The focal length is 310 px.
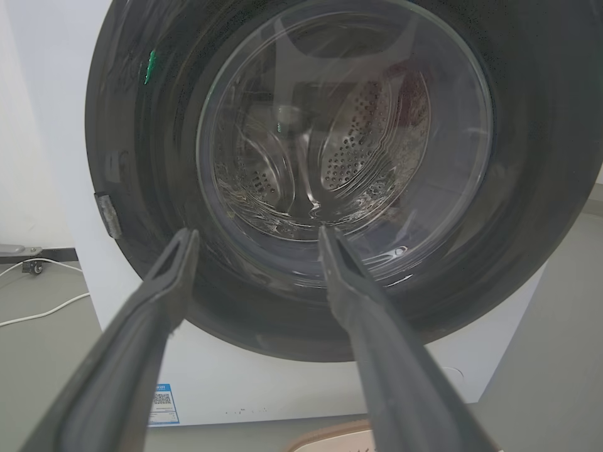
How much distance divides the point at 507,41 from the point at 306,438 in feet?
1.596

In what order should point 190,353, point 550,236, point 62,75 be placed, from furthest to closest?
point 190,353 → point 550,236 → point 62,75

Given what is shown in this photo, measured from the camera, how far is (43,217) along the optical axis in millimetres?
880

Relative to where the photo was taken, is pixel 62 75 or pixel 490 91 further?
pixel 490 91

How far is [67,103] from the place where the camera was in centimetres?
25.7

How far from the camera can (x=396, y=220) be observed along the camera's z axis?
426 millimetres

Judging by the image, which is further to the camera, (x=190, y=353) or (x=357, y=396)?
(x=357, y=396)

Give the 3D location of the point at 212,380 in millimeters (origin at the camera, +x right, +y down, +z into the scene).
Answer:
(-136, 236, 465)

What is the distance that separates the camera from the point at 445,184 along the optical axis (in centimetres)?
38.7

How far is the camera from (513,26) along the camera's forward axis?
268 mm

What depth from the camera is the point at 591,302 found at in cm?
89.0

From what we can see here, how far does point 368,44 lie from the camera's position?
1.008 ft

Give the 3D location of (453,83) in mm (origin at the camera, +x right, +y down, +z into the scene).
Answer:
(155, -147, 328)

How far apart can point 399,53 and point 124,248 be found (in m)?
0.343

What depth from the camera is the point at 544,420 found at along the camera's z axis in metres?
0.601

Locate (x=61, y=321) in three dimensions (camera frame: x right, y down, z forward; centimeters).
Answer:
(-62.1, 25.1, 73.1)

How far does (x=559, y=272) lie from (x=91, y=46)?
1.264 m

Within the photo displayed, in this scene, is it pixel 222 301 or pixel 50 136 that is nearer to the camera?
pixel 50 136

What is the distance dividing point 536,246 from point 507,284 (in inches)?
2.11

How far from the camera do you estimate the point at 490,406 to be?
622 millimetres

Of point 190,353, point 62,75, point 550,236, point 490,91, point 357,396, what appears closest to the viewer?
point 62,75

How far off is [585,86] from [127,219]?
442mm

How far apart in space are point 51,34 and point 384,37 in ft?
0.996
